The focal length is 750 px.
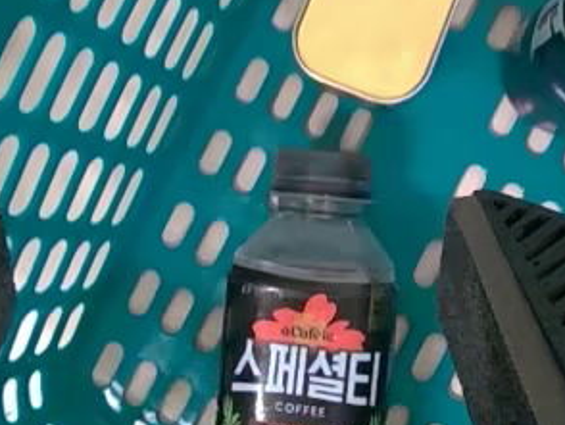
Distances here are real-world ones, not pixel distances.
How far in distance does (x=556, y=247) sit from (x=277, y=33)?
257mm

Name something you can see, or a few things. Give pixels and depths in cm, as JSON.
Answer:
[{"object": "coffee bottle", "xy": [304, 420], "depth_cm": 27.4}]

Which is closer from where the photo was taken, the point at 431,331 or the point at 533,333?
the point at 533,333

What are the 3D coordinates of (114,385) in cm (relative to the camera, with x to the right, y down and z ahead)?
(-7.8, 7.9, 35.4)

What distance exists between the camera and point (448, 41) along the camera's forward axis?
0.33m

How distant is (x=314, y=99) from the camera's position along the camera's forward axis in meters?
0.34

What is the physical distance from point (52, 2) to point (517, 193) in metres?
0.22

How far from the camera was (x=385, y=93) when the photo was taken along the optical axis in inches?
11.34

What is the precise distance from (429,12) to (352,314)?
11.9cm

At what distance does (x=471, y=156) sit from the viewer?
13.19 inches

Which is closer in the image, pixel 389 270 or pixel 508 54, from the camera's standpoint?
pixel 389 270

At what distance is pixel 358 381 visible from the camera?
0.28 metres

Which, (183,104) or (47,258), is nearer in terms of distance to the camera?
(47,258)

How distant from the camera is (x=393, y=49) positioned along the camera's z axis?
287 mm

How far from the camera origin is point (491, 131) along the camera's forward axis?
334 millimetres

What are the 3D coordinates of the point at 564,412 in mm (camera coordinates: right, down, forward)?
(29, 20, 79)

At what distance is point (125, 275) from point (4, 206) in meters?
0.11

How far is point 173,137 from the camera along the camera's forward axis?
327 millimetres
